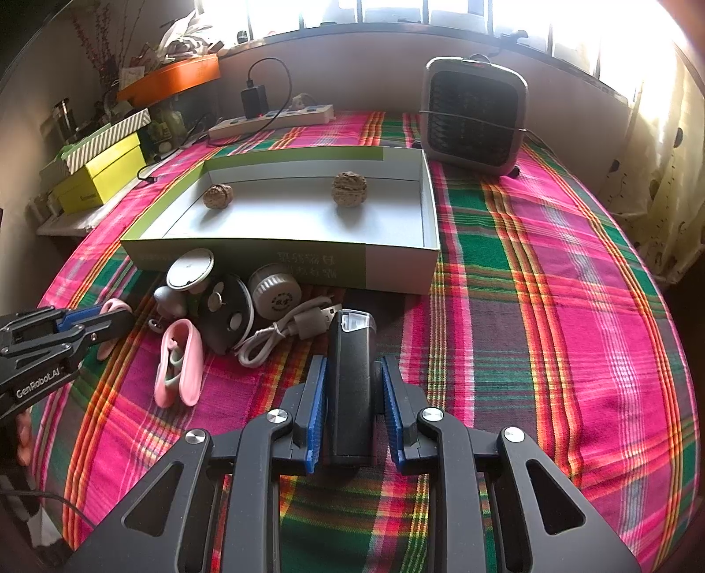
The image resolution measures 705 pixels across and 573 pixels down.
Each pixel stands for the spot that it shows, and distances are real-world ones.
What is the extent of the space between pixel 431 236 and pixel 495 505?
0.14 meters

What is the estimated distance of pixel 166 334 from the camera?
127 millimetres

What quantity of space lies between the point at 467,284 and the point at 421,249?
0.178 ft

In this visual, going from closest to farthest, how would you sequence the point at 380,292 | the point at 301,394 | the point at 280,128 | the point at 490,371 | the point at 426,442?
the point at 426,442 < the point at 301,394 < the point at 490,371 < the point at 380,292 < the point at 280,128

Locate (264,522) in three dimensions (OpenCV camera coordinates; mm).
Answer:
(-18, 48, 40)

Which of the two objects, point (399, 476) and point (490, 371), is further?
point (490, 371)

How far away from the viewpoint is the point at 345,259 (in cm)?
14.2

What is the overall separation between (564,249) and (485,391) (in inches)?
6.39

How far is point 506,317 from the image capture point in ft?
0.47

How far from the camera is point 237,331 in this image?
0.424 feet

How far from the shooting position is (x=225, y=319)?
0.437 ft

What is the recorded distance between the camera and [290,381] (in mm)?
128

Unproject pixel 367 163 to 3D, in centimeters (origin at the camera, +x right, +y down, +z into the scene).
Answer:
(1.7, -12.6, 23.7)

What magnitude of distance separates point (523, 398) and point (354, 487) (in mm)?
93

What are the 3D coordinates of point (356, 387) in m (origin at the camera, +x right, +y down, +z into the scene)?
(0.002, 0.035, 0.100)

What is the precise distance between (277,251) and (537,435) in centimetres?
17.0

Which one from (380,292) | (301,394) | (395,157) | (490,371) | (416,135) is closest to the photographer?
(301,394)

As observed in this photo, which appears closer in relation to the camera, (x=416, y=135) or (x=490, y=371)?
(x=490, y=371)

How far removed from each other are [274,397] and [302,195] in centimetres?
18.1

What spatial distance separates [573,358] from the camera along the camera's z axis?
12.0 centimetres

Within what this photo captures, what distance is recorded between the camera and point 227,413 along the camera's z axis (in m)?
0.12

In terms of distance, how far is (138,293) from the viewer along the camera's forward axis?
17.4 cm
